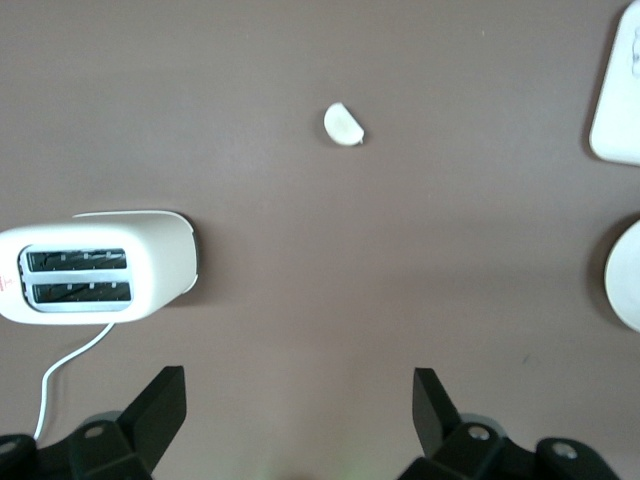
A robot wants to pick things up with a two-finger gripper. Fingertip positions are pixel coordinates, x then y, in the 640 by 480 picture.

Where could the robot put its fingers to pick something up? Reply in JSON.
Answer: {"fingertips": [[325, 142], [357, 114]]}

